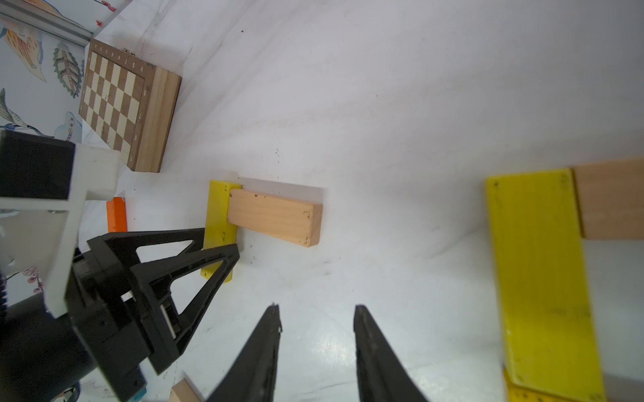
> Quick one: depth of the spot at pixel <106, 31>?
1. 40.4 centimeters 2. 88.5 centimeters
1
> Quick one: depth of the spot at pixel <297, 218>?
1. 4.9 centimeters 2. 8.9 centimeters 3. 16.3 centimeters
3
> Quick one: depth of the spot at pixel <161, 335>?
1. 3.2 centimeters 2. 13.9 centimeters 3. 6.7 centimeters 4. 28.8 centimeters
2
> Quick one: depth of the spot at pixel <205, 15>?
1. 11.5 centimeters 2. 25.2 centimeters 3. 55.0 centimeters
2
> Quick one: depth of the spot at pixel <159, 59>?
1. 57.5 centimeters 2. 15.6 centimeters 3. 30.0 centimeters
3
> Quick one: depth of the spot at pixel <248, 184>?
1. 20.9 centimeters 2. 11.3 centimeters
1
